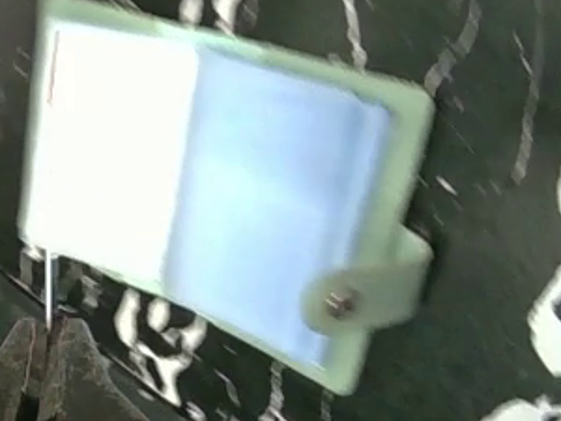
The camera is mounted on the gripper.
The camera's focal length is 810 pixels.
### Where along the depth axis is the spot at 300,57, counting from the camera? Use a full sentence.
The distance between the lens and the spot at 300,57 is 265 millimetres.

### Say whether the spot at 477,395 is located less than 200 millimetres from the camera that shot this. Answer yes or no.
No

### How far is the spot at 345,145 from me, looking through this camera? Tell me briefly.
The spot at 345,145 is at a depth of 257 millimetres.

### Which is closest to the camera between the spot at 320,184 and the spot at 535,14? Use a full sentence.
Between the spot at 320,184 and the spot at 535,14, the one that comes first in depth is the spot at 535,14.

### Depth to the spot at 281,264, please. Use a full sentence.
From where the picture was taken, the spot at 281,264 is about 278 millimetres away.

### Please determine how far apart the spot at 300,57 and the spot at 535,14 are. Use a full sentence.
A string stretched from the spot at 300,57 to the spot at 535,14 would measure 69 millimetres.

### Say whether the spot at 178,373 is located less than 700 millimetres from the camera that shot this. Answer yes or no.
Yes

